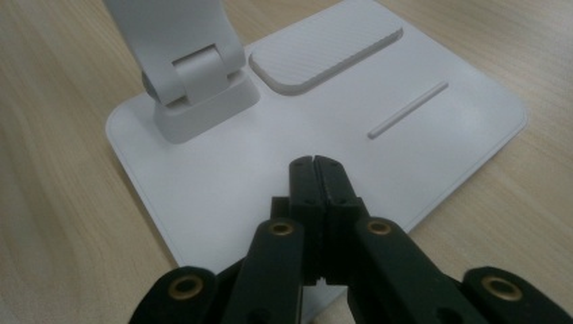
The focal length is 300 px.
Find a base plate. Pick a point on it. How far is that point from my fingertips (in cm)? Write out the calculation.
Where the fingertips would meet: pixel (309, 179), depth ≈ 11.2 cm
Base plate: pixel (207, 180), depth ≈ 11.8 cm
Ahead = object depth - fingertip depth = 11.8 - 11.2 = 0.6 cm
Right of the fingertips ≈ -4.0 cm
Down from the fingertips ≈ 0.1 cm
Distance = sqrt(ahead^2 + right^2 + down^2) = sqrt(0.6^2 + (-4.0)^2 + 0.1^2) = 4.0 cm
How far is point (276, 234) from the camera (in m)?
0.066
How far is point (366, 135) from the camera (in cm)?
13.0
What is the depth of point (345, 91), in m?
0.142
